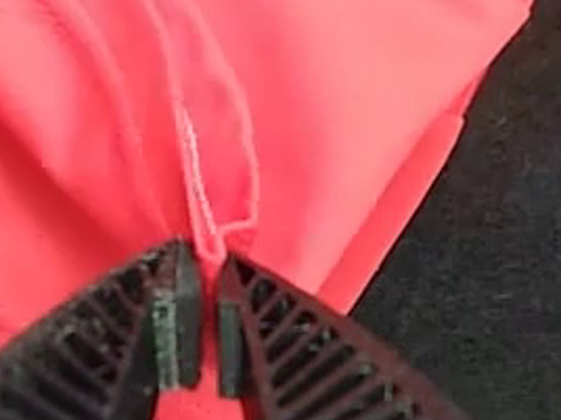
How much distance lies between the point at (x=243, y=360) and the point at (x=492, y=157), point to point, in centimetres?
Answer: The distance of the point at (x=243, y=360) from the point at (x=492, y=157) is about 11 cm.
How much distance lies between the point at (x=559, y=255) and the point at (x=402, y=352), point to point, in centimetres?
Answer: The distance of the point at (x=559, y=255) from the point at (x=402, y=352) is about 4 cm.
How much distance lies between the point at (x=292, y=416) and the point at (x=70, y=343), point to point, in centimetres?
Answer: The distance of the point at (x=292, y=416) from the point at (x=70, y=343) is about 3 cm.
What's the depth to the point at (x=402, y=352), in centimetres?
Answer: Looking through the camera, the point at (x=402, y=352) is about 22 cm away.
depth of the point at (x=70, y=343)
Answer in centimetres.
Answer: From the lens, the point at (x=70, y=343) is about 11 cm away.
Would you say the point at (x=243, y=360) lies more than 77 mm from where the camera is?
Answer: yes
